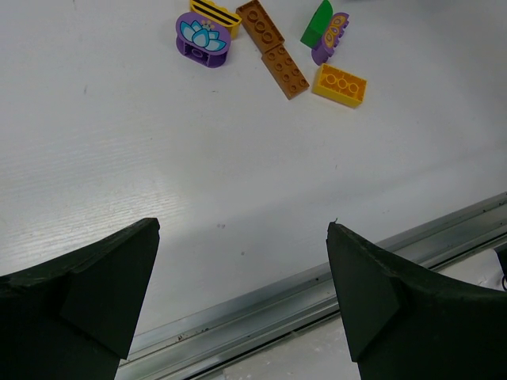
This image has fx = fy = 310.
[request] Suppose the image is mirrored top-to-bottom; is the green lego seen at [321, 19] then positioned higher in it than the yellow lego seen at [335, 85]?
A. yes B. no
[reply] B.
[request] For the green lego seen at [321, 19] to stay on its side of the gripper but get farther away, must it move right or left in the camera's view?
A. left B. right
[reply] B.
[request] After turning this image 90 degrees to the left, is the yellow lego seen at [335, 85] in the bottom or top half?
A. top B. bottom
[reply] A.
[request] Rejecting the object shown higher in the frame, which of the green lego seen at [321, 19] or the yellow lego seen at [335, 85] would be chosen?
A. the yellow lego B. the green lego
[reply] A.
